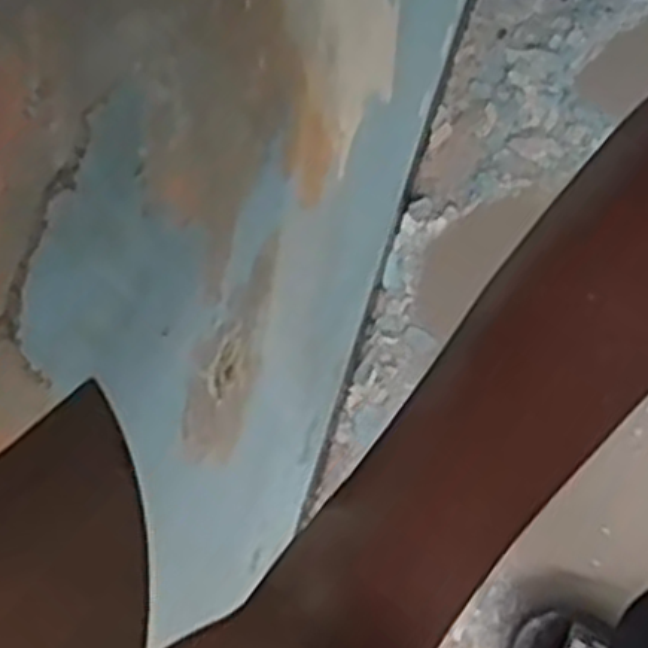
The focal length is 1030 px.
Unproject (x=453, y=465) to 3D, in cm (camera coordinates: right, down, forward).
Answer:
(4.3, 4.6, 34.7)

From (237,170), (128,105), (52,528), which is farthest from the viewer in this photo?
(237,170)

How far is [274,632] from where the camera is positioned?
1.066 feet

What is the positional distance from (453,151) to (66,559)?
126.4 cm

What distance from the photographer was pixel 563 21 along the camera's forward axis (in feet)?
5.168

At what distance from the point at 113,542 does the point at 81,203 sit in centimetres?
16.2

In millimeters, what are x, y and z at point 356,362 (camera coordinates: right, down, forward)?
(49, 52, 1499)

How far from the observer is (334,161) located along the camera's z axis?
0.938 metres

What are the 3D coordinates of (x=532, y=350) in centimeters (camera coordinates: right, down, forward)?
(7.1, 0.9, 34.9)

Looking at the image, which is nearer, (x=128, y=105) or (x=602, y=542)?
(x=128, y=105)

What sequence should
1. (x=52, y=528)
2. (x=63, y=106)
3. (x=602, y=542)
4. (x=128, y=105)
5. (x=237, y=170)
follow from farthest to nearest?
1. (x=602, y=542)
2. (x=237, y=170)
3. (x=128, y=105)
4. (x=63, y=106)
5. (x=52, y=528)

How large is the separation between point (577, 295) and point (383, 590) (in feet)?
0.371

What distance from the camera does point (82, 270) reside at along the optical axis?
1.602 feet

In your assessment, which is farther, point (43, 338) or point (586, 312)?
point (43, 338)

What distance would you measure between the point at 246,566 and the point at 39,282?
28.54 inches

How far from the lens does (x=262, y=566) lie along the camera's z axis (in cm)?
116.4

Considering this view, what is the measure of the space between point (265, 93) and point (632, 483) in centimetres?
98.7

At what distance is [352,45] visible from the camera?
2.914 ft

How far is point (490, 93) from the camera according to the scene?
5.160 feet

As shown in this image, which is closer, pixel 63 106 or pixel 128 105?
pixel 63 106

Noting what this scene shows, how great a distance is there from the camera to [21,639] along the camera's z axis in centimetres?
36.4

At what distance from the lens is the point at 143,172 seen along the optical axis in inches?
20.44

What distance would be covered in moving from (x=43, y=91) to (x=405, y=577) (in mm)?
223
